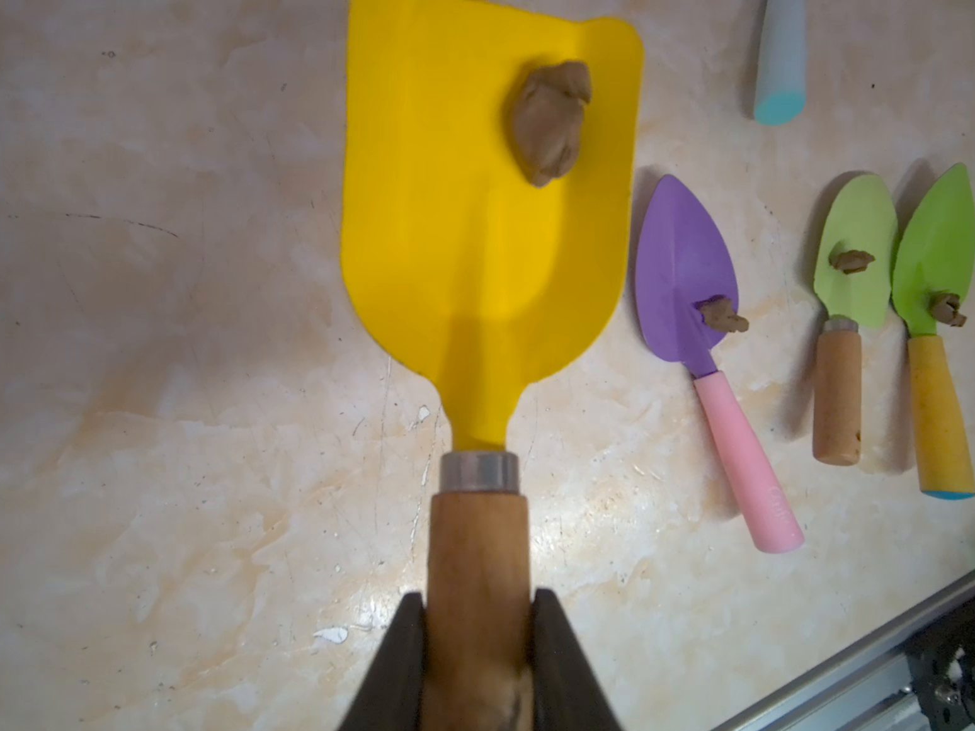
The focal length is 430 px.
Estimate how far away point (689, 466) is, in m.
0.27
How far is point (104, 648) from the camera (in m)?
0.20
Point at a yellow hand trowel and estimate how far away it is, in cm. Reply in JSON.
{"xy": [483, 263], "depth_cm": 10.7}
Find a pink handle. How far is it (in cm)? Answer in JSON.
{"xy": [764, 507], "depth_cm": 24.4}
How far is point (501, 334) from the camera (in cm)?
10.8
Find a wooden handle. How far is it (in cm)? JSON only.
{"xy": [475, 719], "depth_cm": 7.4}
